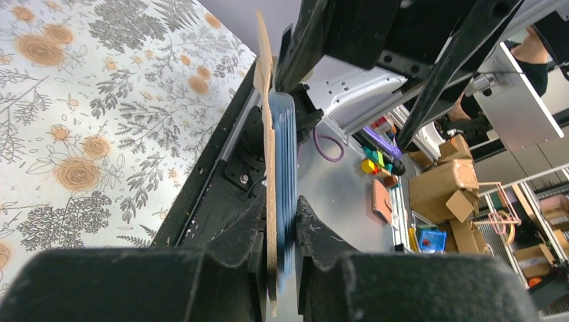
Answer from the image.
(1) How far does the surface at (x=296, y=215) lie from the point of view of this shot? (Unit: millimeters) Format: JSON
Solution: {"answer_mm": 114}
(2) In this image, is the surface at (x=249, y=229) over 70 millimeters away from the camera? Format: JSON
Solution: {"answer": true}
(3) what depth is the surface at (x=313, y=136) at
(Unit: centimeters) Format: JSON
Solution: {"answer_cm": 70.8}
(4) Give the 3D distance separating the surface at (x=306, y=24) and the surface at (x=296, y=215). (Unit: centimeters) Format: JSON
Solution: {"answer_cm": 10.5}
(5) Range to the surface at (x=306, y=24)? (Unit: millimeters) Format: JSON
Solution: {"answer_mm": 156}
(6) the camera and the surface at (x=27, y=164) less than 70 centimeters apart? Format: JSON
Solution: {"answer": true}
